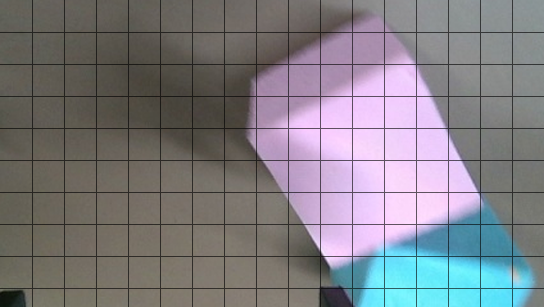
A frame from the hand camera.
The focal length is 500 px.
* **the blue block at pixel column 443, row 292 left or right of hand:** Right
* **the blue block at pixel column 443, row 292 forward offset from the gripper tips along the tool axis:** 2 centimetres
